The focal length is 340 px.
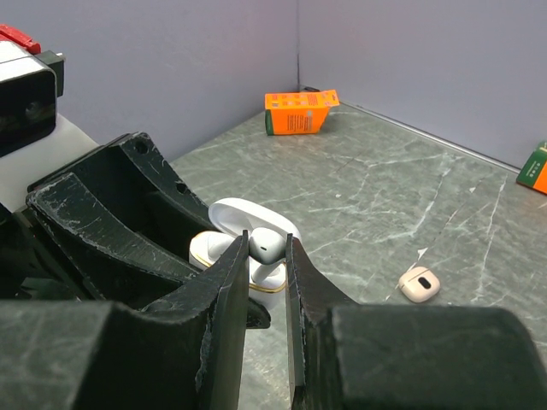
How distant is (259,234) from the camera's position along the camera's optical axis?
0.474 feet

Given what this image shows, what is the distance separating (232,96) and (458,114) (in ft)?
1.67

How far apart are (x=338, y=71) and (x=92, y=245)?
0.82 meters

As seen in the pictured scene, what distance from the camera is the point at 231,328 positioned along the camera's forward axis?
8.0 centimetres

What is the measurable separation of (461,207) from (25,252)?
621 millimetres

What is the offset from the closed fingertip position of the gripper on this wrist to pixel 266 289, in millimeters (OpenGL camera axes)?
(-1, -25, -18)

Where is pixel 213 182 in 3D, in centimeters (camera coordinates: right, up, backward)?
(-13.2, 4.1, -66.7)

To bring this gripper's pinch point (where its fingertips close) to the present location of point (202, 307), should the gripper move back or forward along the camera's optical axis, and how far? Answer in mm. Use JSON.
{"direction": "back", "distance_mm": 76}

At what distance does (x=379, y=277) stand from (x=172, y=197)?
15.36 inches

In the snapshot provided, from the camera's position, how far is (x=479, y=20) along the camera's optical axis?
593 millimetres

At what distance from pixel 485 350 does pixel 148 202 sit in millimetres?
194

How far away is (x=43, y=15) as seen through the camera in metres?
0.47

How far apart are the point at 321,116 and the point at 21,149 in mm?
641

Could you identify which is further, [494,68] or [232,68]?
[232,68]

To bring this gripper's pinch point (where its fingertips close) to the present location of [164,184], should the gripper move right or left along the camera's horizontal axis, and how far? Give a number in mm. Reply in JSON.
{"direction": "left", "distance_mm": 61}

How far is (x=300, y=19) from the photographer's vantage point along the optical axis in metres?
0.84

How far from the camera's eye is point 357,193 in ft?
2.06

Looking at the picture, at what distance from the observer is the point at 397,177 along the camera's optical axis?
657mm

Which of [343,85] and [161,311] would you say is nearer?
[161,311]

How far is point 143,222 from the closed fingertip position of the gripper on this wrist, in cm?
9.2

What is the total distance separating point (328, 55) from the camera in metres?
0.85

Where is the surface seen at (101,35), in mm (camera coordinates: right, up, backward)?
(-289, 272, -539)

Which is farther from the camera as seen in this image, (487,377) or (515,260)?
(515,260)

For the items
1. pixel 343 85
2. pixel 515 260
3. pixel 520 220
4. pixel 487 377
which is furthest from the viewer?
pixel 343 85

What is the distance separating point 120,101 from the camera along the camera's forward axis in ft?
2.01

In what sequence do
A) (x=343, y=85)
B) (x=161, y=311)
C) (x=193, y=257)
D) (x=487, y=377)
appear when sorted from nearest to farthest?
1. (x=487, y=377)
2. (x=161, y=311)
3. (x=193, y=257)
4. (x=343, y=85)

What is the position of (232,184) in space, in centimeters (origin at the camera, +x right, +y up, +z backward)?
(-9.2, 3.7, -66.1)
